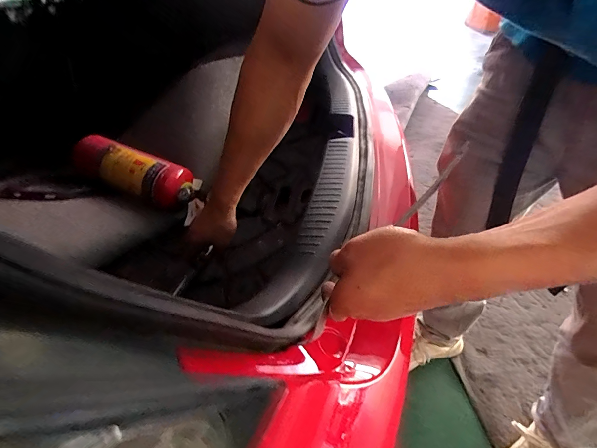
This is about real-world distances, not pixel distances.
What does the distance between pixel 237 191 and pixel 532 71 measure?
44.2cm

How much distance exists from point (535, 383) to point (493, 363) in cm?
9.8

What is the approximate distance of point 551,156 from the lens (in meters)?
0.45

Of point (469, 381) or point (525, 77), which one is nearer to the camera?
point (525, 77)

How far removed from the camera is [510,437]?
0.71 m

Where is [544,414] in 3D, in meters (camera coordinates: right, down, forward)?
(0.505, 0.391, 0.619)

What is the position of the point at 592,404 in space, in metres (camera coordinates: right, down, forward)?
(0.528, 0.324, 0.540)

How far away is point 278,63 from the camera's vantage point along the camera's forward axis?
13.93 inches

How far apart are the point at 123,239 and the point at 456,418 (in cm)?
91.1

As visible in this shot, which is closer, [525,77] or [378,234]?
[378,234]

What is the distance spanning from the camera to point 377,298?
0.22 m

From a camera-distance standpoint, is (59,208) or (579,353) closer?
(579,353)

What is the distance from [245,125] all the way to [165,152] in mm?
520

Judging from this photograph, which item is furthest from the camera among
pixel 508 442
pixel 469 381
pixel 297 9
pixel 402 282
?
pixel 469 381

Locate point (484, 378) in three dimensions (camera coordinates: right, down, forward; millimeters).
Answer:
(503, 419, 816)

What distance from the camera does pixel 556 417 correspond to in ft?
1.97

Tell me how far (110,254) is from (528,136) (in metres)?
0.79

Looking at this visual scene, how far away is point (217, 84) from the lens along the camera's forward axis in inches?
34.58

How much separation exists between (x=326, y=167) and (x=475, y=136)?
0.826ft

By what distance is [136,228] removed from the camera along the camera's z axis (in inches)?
26.70

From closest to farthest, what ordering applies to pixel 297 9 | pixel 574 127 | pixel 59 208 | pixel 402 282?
pixel 402 282, pixel 297 9, pixel 574 127, pixel 59 208

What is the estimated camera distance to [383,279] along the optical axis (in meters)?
0.21

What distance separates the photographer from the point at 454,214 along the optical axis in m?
0.57
